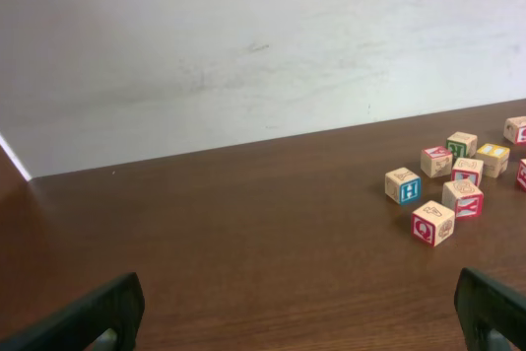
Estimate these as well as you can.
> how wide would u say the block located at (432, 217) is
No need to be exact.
That'd be about 5 cm.
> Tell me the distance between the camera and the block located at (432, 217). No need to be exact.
Approximately 32 cm.
